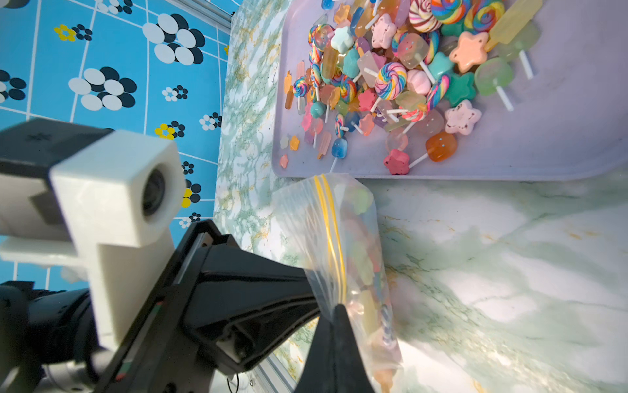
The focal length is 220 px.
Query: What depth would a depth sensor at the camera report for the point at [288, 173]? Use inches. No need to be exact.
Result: 14
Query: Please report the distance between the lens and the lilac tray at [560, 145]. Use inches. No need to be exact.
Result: 5
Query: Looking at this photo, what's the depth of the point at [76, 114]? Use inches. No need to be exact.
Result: 20
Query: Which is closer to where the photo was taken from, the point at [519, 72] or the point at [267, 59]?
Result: point at [519, 72]
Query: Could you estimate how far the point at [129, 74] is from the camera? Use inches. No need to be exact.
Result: 22
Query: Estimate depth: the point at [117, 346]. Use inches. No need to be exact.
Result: 4
